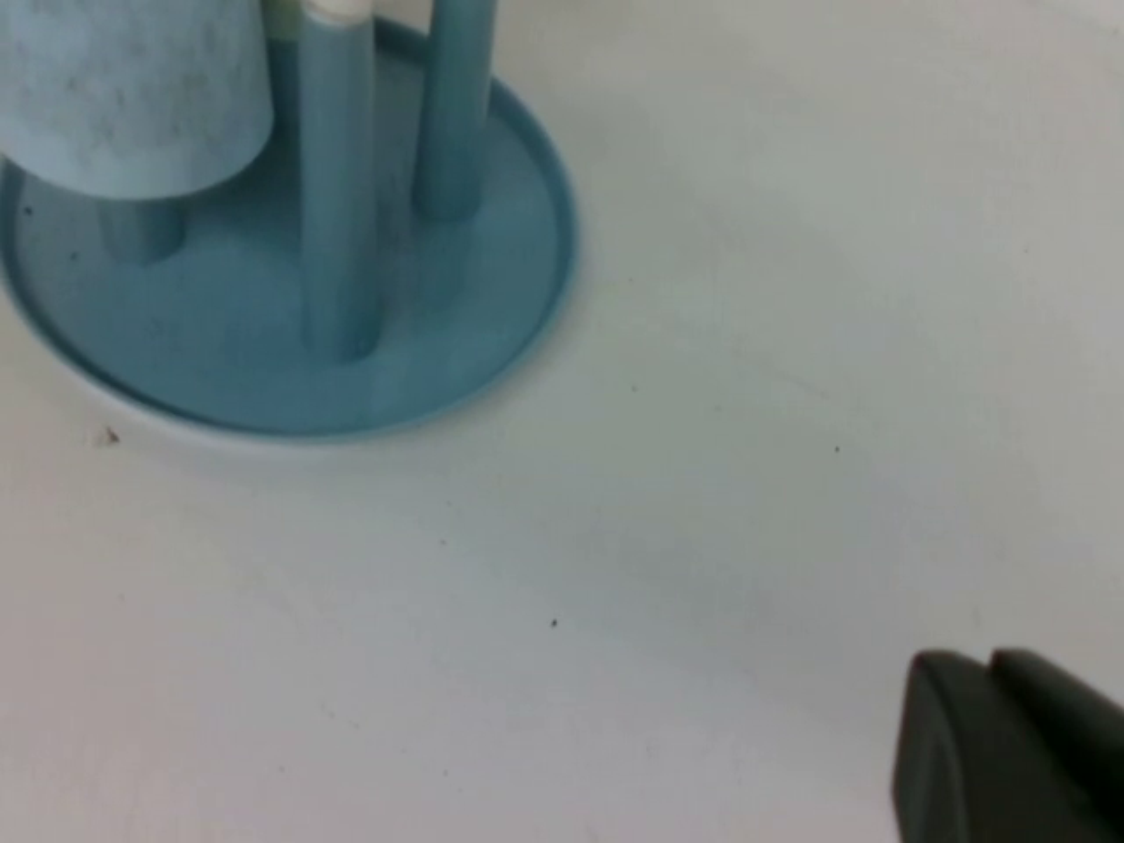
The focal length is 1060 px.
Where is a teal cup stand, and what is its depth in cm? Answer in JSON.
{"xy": [345, 288], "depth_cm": 31.3}
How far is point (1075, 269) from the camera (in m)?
0.433
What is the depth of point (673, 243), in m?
0.399
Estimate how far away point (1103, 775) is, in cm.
9.2
